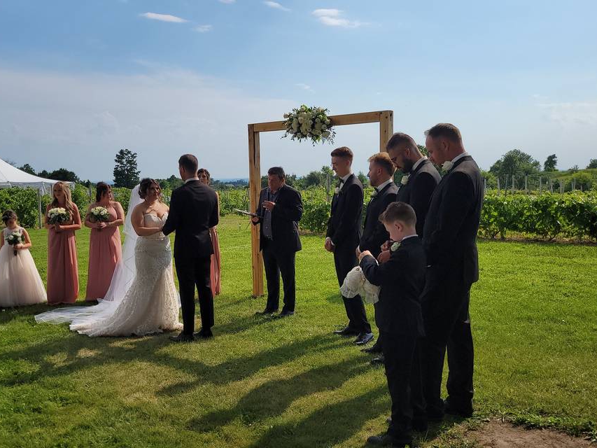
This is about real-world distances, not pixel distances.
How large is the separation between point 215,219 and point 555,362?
4.46 metres

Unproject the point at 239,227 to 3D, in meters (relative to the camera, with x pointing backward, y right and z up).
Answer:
(-20.90, -2.37, -0.15)

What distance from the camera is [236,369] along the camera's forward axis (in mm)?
5664

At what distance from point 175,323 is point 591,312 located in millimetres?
5888

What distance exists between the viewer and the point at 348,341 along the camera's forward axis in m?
6.51

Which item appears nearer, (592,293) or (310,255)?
(592,293)

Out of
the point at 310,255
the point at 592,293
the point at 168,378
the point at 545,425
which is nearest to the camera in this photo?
the point at 545,425

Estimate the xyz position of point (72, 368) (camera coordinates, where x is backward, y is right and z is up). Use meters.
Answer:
(-5.75, -2.47, -1.58)

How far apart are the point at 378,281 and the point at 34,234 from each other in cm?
1937

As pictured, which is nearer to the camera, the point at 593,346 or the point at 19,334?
the point at 593,346

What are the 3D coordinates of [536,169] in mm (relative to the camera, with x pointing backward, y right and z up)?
(-68395, 31268, 7216)

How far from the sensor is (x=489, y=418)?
4.27 meters

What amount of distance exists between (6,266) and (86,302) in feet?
4.55

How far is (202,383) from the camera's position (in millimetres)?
5289

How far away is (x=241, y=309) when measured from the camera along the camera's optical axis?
26.8ft

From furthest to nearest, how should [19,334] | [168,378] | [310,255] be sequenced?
[310,255] > [19,334] > [168,378]

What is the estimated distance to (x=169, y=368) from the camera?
5747 millimetres

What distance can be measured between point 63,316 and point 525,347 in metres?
6.38

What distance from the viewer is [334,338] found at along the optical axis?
6636 mm

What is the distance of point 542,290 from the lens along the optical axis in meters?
8.84

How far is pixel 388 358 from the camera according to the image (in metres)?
3.80

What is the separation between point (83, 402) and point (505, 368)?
4.15 meters

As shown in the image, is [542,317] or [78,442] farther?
[542,317]
